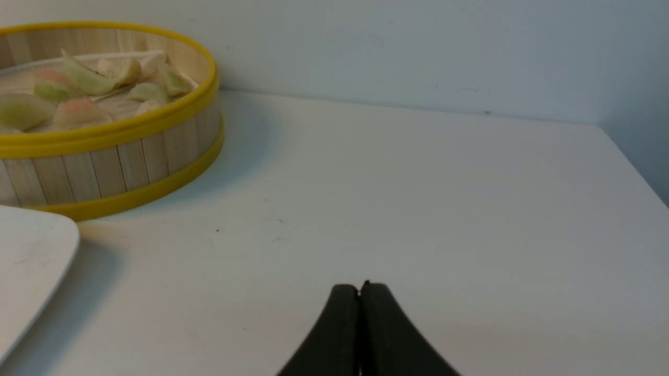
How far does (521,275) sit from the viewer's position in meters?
0.346

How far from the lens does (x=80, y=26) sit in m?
0.504

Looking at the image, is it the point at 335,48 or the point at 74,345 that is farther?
the point at 335,48

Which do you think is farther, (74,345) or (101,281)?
(101,281)

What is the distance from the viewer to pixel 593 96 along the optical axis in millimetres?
543

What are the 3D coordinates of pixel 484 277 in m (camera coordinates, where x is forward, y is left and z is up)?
(0.342, -0.101, -0.058)

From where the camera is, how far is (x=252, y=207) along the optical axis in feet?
1.283

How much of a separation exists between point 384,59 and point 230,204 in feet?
0.847

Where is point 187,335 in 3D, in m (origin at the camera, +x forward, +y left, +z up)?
(0.285, 0.094, -0.083)

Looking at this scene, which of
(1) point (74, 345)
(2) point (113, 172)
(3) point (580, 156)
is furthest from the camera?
(3) point (580, 156)

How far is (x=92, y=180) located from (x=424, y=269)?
25.1 cm

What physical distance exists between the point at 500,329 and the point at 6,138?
34.5cm

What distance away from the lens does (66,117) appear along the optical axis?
415 millimetres

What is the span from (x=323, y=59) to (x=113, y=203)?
284mm

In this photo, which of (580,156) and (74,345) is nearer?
(74,345)

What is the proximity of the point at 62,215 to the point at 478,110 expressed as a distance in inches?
17.39

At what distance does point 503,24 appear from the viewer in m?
0.505

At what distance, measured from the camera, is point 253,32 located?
528mm

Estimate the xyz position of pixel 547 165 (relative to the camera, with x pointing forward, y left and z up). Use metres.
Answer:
(0.480, -0.205, 0.031)

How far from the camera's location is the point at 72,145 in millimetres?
327

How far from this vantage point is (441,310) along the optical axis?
0.314m

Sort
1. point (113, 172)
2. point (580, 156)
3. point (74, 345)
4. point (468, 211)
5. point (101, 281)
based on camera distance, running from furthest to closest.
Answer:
1. point (580, 156)
2. point (468, 211)
3. point (113, 172)
4. point (101, 281)
5. point (74, 345)

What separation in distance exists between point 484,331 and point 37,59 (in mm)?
515
